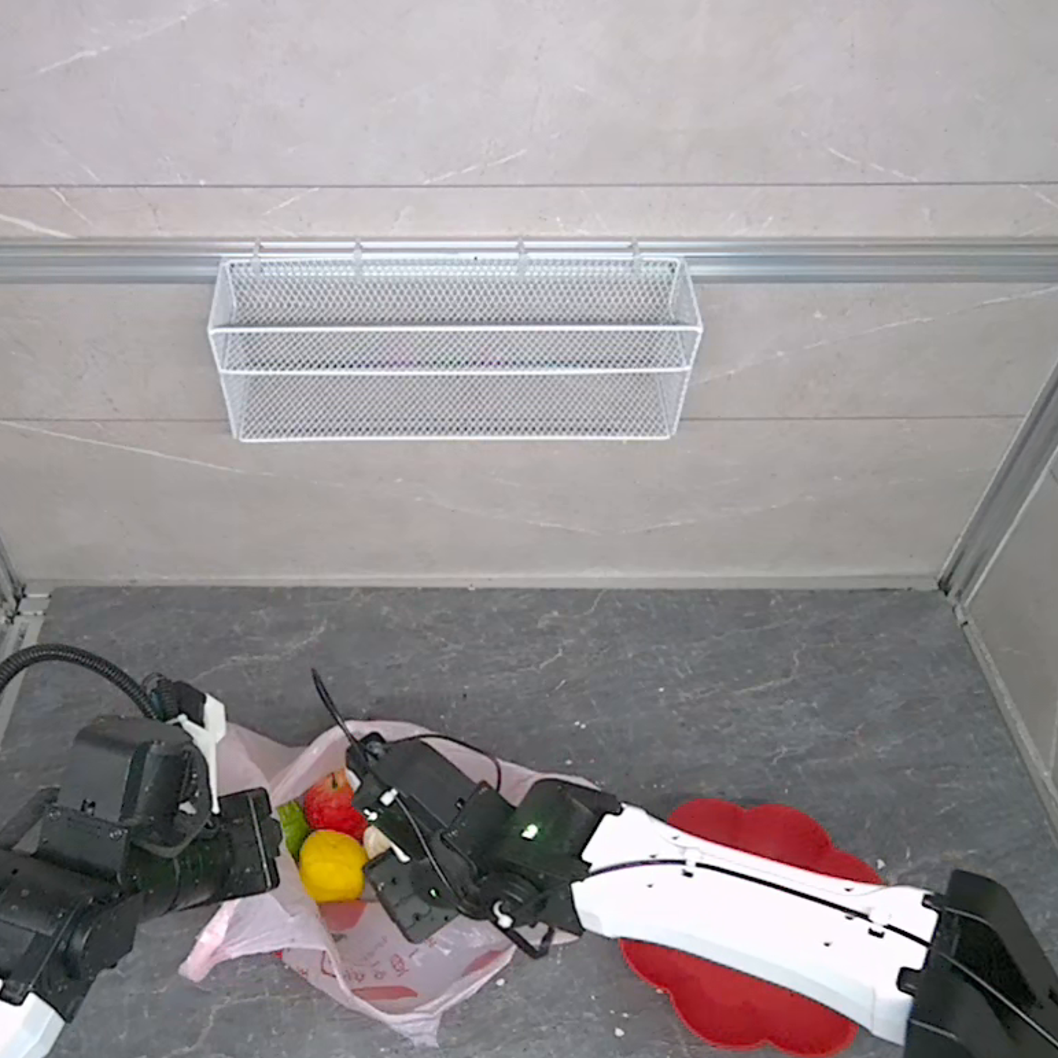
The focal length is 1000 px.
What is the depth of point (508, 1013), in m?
0.897
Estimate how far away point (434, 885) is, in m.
0.691
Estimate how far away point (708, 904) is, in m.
0.523
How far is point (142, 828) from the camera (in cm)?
55.0
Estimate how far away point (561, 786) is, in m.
0.603
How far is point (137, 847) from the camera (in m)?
0.573
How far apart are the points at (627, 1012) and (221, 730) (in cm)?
46.4
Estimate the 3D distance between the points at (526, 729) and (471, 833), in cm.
48.8
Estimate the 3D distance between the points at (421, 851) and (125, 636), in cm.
67.5
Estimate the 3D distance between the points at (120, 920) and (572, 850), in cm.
24.8
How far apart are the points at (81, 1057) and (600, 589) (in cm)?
76.8
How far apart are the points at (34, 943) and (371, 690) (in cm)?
68.1
